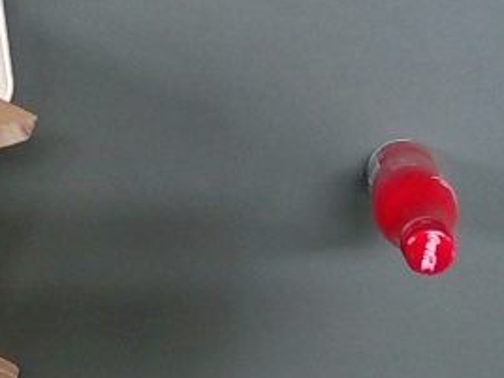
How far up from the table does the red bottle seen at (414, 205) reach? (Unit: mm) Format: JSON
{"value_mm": 191}
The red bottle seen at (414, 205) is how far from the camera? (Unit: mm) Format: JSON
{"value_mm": 423}
